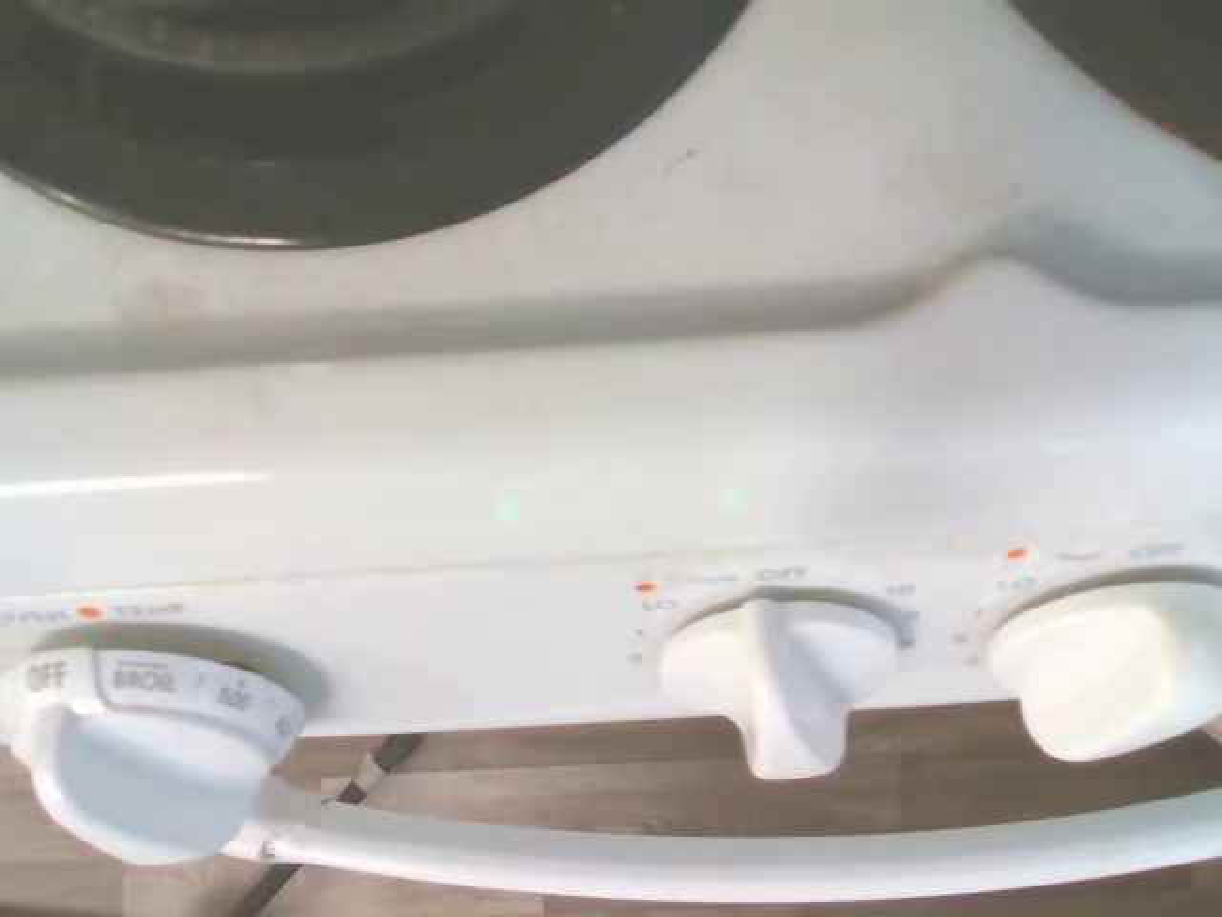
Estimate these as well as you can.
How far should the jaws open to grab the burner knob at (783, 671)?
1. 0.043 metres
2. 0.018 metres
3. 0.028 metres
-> 1
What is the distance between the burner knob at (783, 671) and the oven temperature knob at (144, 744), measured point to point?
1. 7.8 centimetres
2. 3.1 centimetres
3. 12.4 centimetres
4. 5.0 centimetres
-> 3
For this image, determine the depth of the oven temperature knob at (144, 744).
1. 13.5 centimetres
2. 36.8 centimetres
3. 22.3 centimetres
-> 3
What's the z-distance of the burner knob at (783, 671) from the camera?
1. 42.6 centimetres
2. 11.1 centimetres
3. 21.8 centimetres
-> 3
